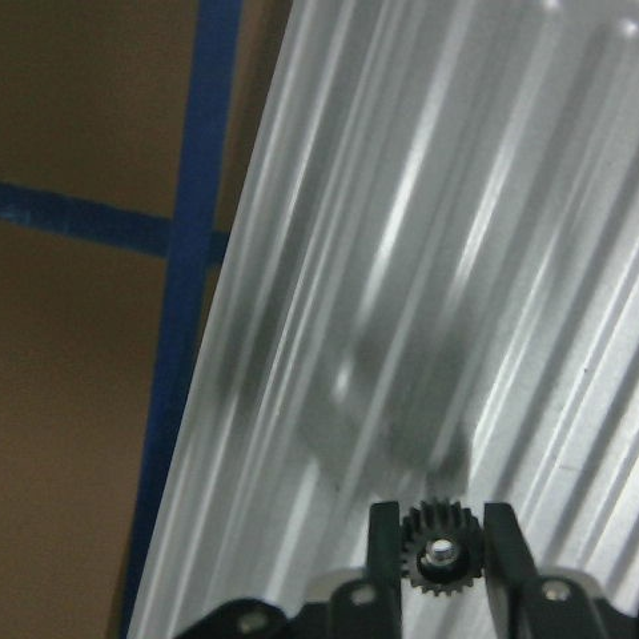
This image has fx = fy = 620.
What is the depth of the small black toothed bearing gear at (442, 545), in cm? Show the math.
Real size ~ 2.1 cm
Edge pixels: (442, 501), (442, 591)
Size in pixels = 591 - 501 = 90 px
Depth = focal length * real size / size in pixels = 620 * 2.1 / 90 = 14.5 cm
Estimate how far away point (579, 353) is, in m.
0.159
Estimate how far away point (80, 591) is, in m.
0.180
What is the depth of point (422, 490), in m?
0.169
